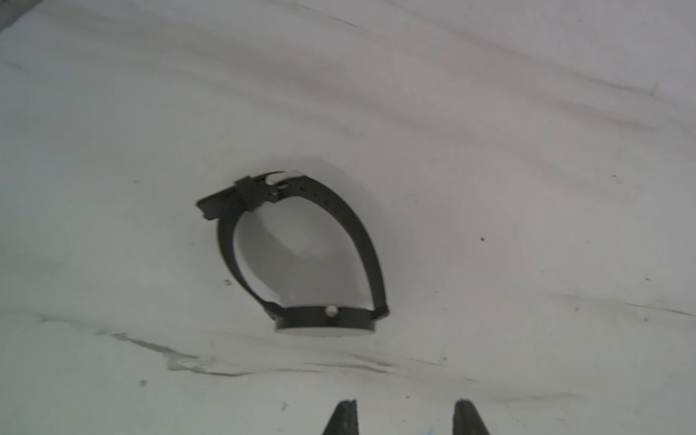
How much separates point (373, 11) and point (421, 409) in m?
0.188

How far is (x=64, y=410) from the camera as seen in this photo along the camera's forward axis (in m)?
0.152

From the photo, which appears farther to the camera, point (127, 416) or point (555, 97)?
point (555, 97)

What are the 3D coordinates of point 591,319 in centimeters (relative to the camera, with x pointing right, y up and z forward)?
(13.6, -5.3, 18.6)

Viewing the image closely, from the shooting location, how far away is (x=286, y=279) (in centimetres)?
16.7

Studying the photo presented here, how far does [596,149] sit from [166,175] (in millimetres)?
228

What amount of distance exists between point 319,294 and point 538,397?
12.4cm

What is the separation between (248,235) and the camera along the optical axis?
0.549 ft

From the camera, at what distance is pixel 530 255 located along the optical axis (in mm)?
185

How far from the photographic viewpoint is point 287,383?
0.534ft

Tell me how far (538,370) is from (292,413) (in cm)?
12.4

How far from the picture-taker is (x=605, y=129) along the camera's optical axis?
0.656 feet

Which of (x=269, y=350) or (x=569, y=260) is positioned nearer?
(x=269, y=350)

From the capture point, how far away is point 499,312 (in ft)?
0.586

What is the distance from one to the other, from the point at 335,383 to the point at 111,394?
0.087 m

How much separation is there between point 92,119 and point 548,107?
224mm

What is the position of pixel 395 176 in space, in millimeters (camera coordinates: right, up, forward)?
(25, 19, 179)

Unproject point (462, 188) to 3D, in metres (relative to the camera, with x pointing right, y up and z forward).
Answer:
(0.061, 0.014, 0.183)

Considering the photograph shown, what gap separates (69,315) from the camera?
15.5 centimetres

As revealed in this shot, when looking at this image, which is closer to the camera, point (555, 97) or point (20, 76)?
point (20, 76)

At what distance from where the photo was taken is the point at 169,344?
0.519 feet
